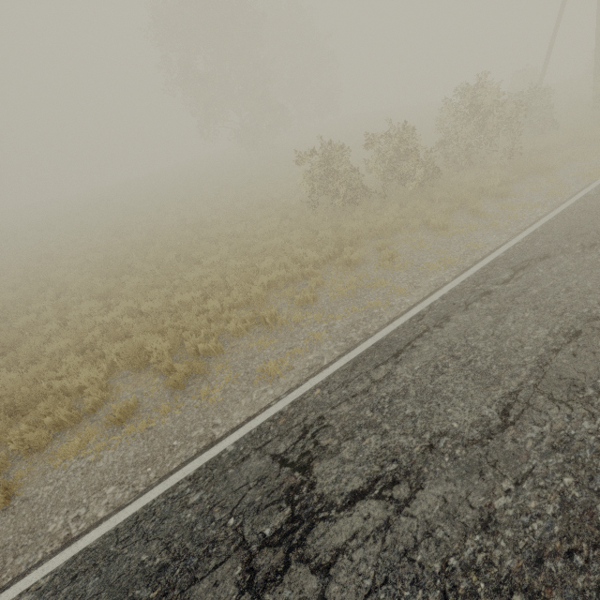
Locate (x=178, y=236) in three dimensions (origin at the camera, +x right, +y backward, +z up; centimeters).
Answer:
(-600, -1484, 313)

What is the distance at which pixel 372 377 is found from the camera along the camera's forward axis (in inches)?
200

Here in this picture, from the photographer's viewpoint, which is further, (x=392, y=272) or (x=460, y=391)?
(x=392, y=272)

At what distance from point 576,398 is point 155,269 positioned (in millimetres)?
12049

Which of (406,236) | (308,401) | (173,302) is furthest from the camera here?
(406,236)

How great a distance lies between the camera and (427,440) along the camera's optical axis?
3979 mm

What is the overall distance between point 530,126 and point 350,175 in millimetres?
11411

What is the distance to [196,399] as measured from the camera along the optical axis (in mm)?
5801

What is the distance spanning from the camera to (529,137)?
15.3m

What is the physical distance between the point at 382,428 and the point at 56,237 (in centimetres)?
2532

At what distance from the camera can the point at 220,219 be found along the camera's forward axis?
15.6 m

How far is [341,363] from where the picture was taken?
18.2 feet

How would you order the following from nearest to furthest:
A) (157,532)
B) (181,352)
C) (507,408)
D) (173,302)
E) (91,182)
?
(157,532)
(507,408)
(181,352)
(173,302)
(91,182)

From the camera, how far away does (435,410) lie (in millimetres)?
4312

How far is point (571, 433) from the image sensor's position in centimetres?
366

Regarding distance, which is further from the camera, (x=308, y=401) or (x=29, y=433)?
(x=29, y=433)

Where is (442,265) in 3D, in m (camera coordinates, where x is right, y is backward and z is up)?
(3.71, -7.79, 0.89)

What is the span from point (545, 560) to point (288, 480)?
8.91ft

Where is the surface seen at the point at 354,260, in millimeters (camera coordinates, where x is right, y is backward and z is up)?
(1571, -8594, 1141)

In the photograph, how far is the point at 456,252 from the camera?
26.8 feet

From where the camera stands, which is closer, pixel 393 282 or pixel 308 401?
pixel 308 401

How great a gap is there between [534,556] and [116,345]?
842cm
